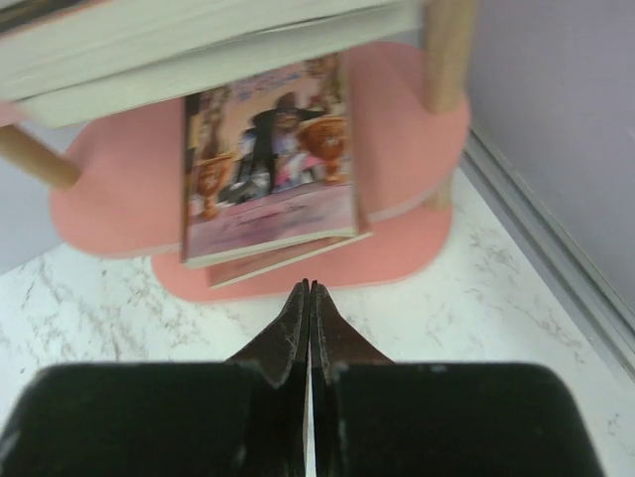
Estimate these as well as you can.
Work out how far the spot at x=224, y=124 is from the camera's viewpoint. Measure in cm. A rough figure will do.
32cm.
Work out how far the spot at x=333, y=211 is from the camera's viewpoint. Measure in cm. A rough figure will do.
25cm.
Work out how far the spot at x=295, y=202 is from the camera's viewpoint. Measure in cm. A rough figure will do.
26cm.
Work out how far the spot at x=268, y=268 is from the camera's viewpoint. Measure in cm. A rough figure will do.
29cm.
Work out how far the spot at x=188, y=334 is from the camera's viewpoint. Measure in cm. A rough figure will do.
50cm.
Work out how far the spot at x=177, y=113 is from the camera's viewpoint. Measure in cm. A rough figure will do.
37cm.
